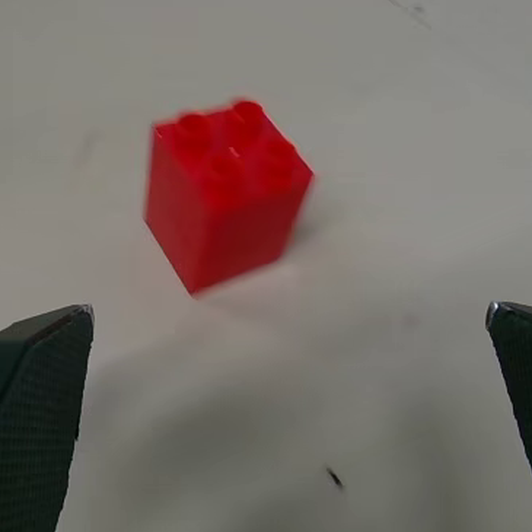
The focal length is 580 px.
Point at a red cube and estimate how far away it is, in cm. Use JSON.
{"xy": [223, 194], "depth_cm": 13.0}
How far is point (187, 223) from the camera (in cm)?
14.0
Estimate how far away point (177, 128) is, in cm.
13.5
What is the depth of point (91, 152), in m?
0.17
